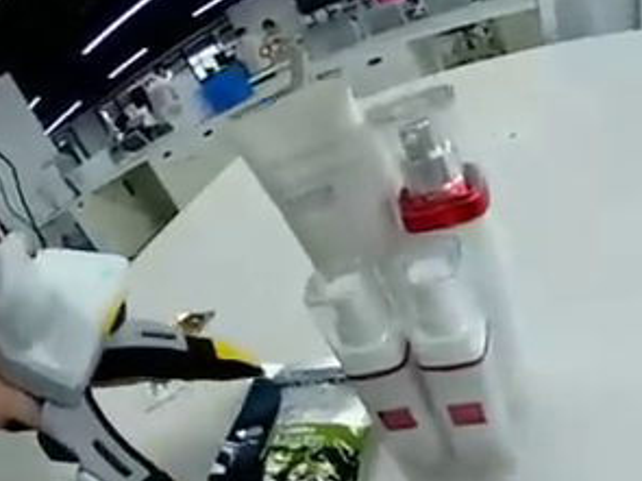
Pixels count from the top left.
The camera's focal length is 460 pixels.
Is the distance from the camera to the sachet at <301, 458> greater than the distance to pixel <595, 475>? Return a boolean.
true
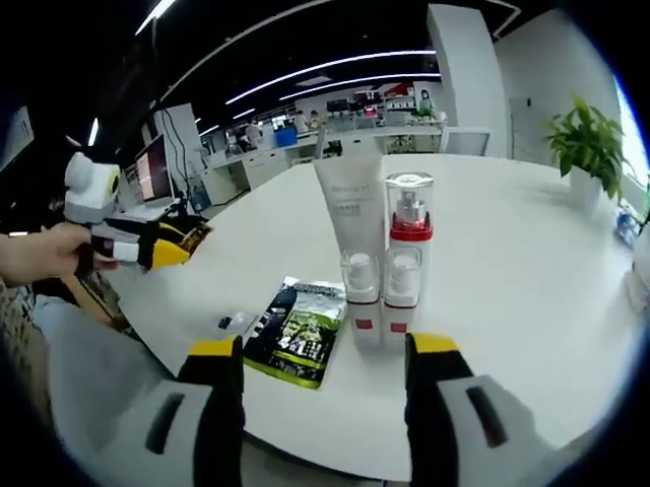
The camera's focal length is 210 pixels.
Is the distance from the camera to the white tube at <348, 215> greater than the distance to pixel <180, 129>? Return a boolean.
false
